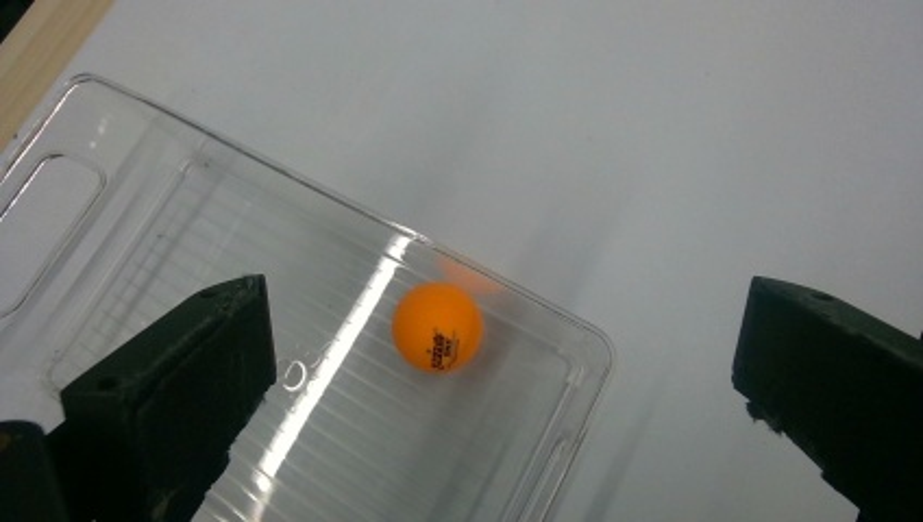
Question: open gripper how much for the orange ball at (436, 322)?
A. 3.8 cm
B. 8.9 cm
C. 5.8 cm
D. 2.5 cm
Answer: A. 3.8 cm

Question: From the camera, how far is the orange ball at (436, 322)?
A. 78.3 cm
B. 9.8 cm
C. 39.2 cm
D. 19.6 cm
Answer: D. 19.6 cm

